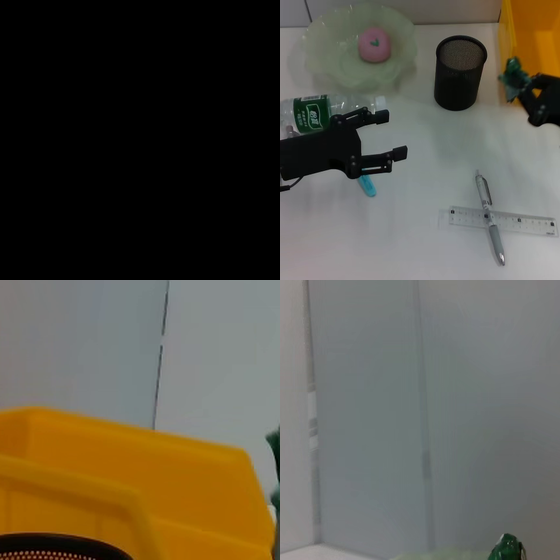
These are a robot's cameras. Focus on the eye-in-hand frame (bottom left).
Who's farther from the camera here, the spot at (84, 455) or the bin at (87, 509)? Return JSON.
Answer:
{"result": "spot at (84, 455)"}
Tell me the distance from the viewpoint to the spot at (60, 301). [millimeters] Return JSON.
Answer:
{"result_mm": 697}
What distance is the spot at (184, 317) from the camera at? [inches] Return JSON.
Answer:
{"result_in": 34.2}
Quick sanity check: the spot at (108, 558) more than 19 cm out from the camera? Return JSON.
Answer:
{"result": true}
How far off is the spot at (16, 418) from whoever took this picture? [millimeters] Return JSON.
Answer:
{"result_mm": 604}
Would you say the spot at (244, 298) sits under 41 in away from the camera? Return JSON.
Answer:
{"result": true}
